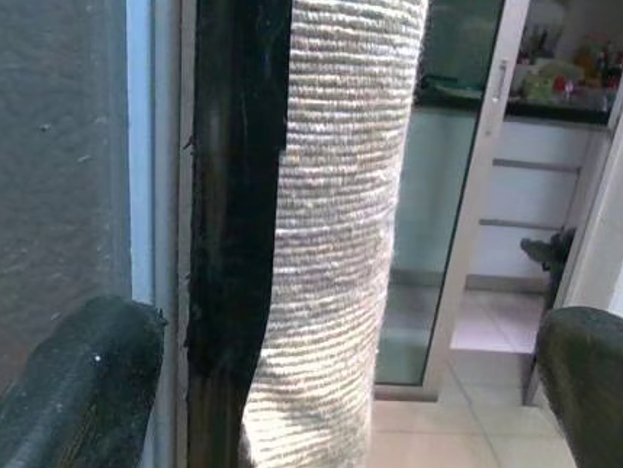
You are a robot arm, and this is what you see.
The point seen at (227, 247): less than 100 mm from camera? Return a boolean. True
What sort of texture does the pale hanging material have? Ribbed and woven, with horizontal ridges.
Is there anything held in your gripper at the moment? No, it doesn't appear to be holding anything.
what depth is point (93, 455) at 69 mm.
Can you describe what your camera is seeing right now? A length of pale, ribbed woven fabric hangs vertically beside a dark upright strip, with two dark gripper fingers at the lower edges of the view. Behind it is a metal-framed glass door, with a dark-topped counter, white drawers and assorted items beyond it. The floor is covered in light tiles.
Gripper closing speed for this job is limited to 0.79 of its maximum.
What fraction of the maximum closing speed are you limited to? 0.79 of the maximum.
